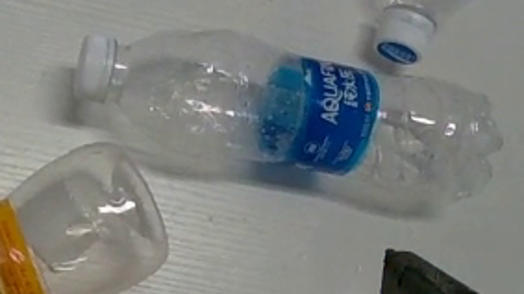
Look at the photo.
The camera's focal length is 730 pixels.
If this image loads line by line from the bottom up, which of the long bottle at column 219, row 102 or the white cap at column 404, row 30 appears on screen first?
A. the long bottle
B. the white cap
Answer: A.
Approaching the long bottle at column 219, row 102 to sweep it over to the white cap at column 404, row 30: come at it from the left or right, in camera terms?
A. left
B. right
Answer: A.
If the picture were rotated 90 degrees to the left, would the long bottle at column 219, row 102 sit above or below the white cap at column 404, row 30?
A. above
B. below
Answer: B.
